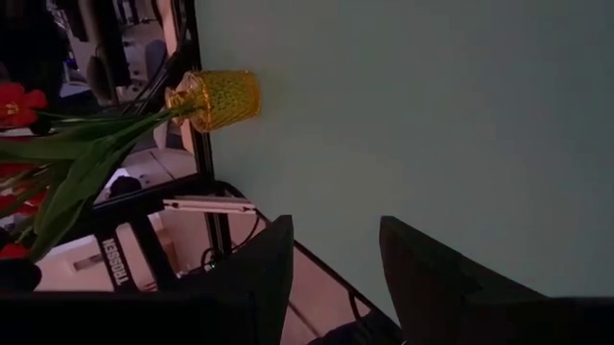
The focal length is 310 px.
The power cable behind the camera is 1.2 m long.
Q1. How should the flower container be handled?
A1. Grip it gently and keep it upright.

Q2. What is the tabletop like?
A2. It is a plain, smooth, pale grey-green surface.

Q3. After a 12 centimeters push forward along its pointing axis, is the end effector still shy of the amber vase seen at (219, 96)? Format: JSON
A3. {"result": true}

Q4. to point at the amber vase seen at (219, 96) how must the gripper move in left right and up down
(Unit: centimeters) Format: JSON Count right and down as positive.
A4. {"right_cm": -11.3, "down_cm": -1.4}

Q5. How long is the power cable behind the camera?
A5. 1.2 m

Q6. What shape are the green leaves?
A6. The leaves are long and narrow with pointed tips.

